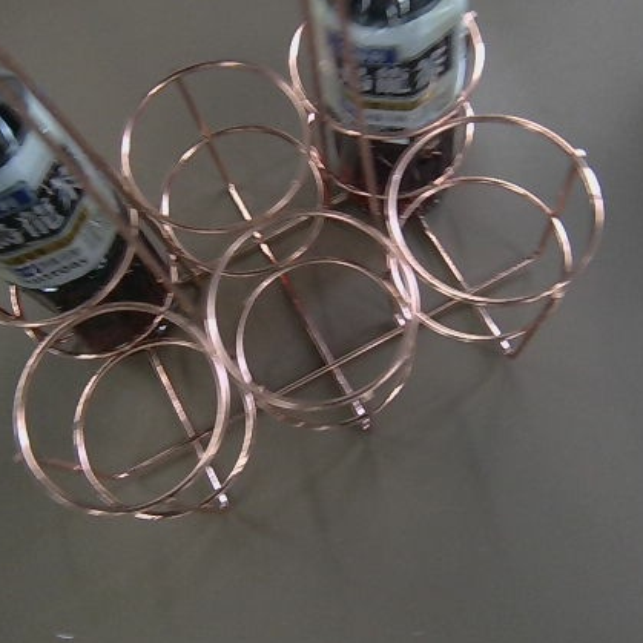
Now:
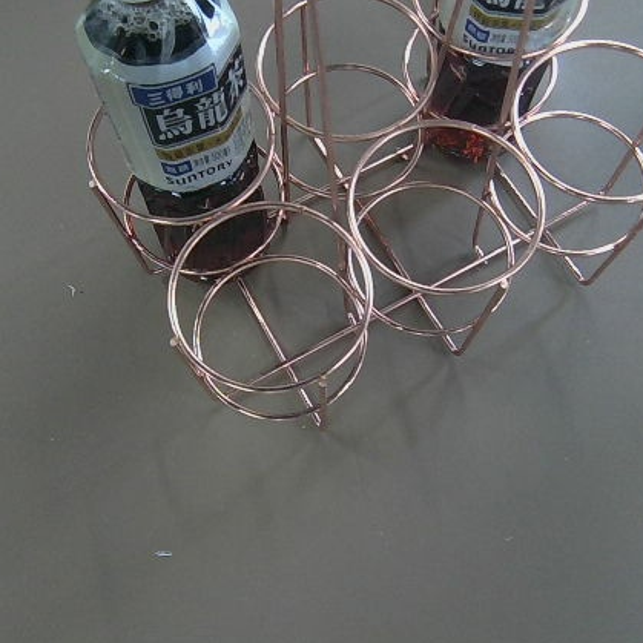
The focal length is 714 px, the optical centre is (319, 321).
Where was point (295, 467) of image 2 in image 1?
[194, 552]
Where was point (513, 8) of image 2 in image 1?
[376, 92]
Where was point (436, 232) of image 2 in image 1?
[355, 298]
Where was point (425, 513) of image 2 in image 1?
[325, 606]
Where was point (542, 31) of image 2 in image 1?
[420, 109]
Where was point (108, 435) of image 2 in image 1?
[10, 513]
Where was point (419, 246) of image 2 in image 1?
[336, 313]
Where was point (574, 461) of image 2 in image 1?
[487, 553]
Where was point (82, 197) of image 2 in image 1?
out of view
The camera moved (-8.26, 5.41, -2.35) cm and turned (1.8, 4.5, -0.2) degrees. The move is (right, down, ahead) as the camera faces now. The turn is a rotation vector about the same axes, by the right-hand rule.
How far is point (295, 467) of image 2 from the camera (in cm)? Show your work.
Match in image 1: (194, 552)
Lens distortion: small
With the camera's turn undone = (194, 552) rotated by (-1.8, -4.5, 0.2) degrees = (133, 581)
Disparity in x = 133 - 295 = -162 px
Pixels from centre = 133 - 319 = -186 px
Depth = (focal length * move right - pixels from centre * move ahead) / disparity = (714 * (-8.26) - (-186) * (-2.35)) / (-162) = (-5897.64 - 437.1) / (-162) = -6334.74 / (-162) = 39.1 cm
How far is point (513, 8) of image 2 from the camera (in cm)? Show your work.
Match in image 1: (376, 92)
Lens distortion: small
With the camera's turn undone = (376, 92) rotated by (-1.8, -4.5, 0.2) degrees = (320, 117)
Disparity in x = 320 - 513 = -193 px
Pixels from centre = 320 - 319 = 1 px
Depth = (focal length * move right - pixels from centre * move ahead) / disparity = (714 * (-8.26) - 1 * (-2.35)) / (-193) = (-5897.64 - (-2.35)) / (-193) = -5895.29 / (-193) = 30.5 cm
